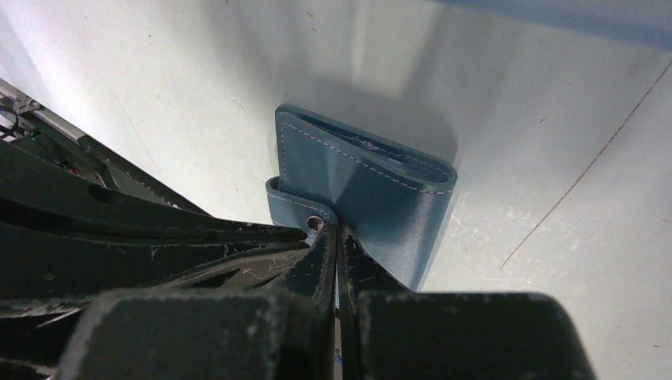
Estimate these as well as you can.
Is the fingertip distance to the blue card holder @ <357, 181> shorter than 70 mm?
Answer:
yes
